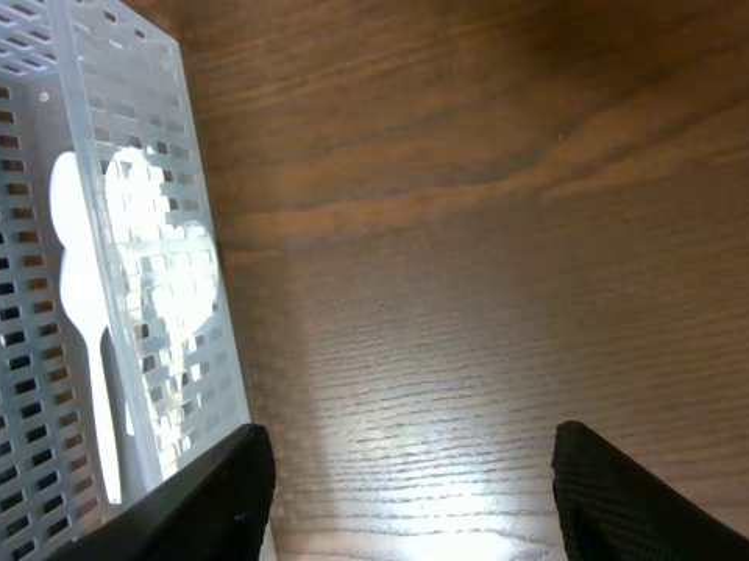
<question>The perforated container at (46, 77), left or right of the fingertips, and how much?</question>
<answer>205 mm left</answer>
<question>Would the white spoon at (81, 289) remain out ahead of the end effector after it moves 100 mm forward?</question>
<answer>yes</answer>
<question>Is the white spoon at (81, 289) found on the right side of the jaws from the camera's view?</question>
<answer>no</answer>
